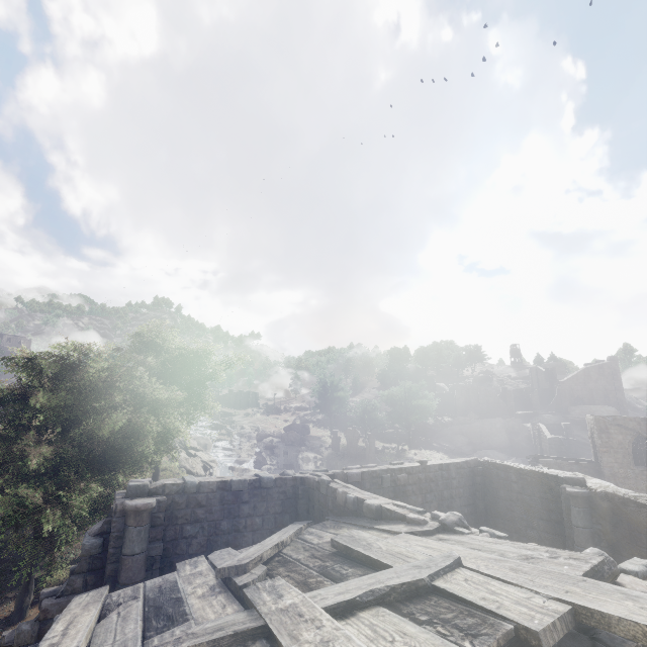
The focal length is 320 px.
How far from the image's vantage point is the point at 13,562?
48.5 ft

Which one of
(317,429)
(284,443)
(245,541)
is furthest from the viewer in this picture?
(317,429)

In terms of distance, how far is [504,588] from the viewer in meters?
4.07

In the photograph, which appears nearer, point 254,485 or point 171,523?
point 171,523

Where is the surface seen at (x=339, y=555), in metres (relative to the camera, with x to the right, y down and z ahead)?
(0.32, 4.68, 6.53)

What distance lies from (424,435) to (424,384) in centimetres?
1467

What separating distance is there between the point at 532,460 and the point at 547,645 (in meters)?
41.1

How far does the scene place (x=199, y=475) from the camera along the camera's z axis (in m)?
38.7

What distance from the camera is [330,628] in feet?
12.4

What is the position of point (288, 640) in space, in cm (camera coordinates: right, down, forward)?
(-40, 365, 373)

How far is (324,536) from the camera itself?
26.6ft

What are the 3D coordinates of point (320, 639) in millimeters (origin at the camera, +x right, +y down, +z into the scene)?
(-28, 3542, 3627)

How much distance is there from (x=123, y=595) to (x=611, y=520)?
1524 cm

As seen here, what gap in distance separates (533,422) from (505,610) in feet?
235

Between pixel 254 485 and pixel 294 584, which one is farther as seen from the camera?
pixel 254 485

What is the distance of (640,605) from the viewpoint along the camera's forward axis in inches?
132

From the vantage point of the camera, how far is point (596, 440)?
101 feet

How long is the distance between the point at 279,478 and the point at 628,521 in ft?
40.4

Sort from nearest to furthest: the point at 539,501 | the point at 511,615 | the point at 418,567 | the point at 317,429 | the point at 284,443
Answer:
the point at 511,615, the point at 418,567, the point at 539,501, the point at 284,443, the point at 317,429

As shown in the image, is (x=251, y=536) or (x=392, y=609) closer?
(x=392, y=609)

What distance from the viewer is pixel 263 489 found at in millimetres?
11141

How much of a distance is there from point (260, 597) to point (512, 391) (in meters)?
77.0

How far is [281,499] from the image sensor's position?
11359 millimetres
